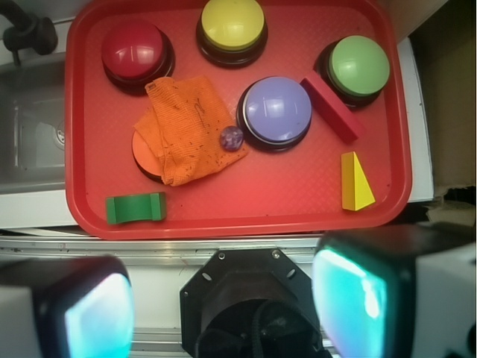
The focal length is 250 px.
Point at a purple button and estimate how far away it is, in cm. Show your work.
Position in the image: (276, 111)
Edges: (249, 88), (304, 134)
Apparent size = √((304 − 249)² + (134 − 88)²) = 72 px
Physical size ≈ 7.8 cm
Depth = focal length × physical size ÷ apparent size = 250 × 7.8 ÷ 72 = 27.1 cm
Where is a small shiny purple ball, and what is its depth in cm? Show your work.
Position in the image: (232, 137)
Edges: (231, 126), (231, 151)
Apparent size = 151 − 126 = 25 px
Physical size ≈ 2.7 cm
Depth = focal length × physical size ÷ apparent size = 250 × 2.7 ÷ 25 = 27.0 cm
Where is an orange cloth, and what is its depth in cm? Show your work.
Position in the image: (187, 127)
Edges: (160, 78), (209, 173)
Apparent size = √((209 − 160)² + (173 − 78)²) = 107 px
Physical size ≈ 10.4 cm
Depth = focal length × physical size ÷ apparent size = 250 × 10.4 ÷ 107 = 24.3 cm
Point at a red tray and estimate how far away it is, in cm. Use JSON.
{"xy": [224, 202], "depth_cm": 28.6}
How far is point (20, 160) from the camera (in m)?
0.28
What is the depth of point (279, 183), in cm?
28.9
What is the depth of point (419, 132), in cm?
31.3
